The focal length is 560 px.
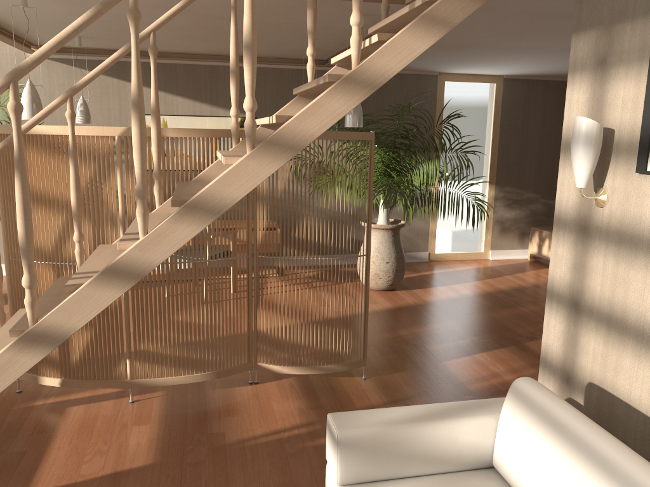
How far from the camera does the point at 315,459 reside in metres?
2.86

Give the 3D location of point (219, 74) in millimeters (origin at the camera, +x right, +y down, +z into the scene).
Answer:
(-1208, -1933, 6432)

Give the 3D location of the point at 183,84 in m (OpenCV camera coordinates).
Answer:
(-1.60, -1.81, 6.37)

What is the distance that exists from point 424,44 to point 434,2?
228mm

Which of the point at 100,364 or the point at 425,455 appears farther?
the point at 100,364

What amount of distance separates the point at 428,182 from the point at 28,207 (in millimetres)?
4422

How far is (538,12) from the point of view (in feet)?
11.6

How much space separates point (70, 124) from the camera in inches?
115

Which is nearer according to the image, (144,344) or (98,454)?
(98,454)

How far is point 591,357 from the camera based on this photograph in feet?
7.65

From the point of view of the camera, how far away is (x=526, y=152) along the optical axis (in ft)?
24.5

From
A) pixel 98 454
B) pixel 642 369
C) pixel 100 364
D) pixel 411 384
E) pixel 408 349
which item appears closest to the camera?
pixel 642 369

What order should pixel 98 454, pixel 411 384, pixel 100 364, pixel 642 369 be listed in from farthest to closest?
pixel 411 384 > pixel 100 364 > pixel 98 454 > pixel 642 369

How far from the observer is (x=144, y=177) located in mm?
2155

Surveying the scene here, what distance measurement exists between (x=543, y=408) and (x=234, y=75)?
2.21 metres

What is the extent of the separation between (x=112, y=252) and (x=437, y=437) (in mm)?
1801

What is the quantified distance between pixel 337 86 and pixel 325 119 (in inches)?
5.4

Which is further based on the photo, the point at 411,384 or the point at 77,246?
the point at 411,384

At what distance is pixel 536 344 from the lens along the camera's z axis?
4.52m

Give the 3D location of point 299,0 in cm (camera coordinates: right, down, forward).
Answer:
(-16, -159, 369)

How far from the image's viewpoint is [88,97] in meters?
6.18

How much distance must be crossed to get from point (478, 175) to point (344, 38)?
3.09m

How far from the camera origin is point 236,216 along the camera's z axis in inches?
135
